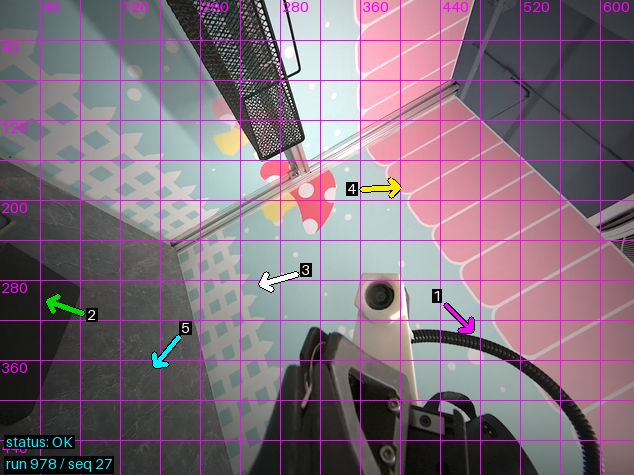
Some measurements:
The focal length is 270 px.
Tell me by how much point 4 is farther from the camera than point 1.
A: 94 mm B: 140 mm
B
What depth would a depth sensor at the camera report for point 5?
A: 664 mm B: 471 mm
B
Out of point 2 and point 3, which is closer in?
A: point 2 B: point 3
A
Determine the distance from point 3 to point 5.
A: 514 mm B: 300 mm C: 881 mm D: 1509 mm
B
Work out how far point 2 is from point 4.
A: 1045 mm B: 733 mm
B
